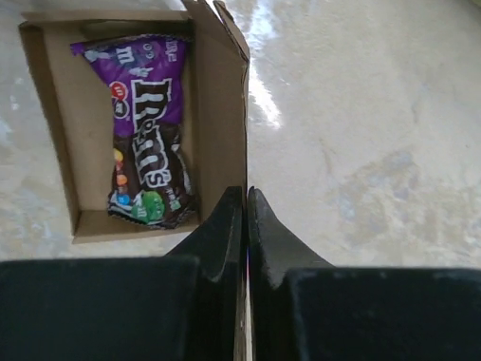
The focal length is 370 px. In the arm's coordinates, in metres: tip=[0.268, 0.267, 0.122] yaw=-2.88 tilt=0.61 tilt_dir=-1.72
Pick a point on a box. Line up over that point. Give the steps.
Box: at (75, 98)
Spot straight below the gripper: (202, 122)
Error right in the picture ≈ -0.076 m
Error up in the picture ≈ 0.020 m
Picture right, in the arm's axes = (cos(yaw), sin(yaw)) = (cos(-2.88), sin(-2.88)) = (-0.966, -0.259)
Picture up, in the arm's axes = (-sin(yaw), cos(yaw)) = (0.259, -0.966)
Move = error right · picture right + error up · picture up = -0.076 · (-0.966, -0.259) + 0.020 · (0.259, -0.966) = (0.079, 0.000) m
Target = tip + move = (0.268, 0.267) + (0.079, 0.000) = (0.347, 0.267) m
Distance to move = √(0.079² + 0.000²) = 0.079 m
Lined up before the move (within 0.02 m)? 0.079 ≥ 0.02, so no
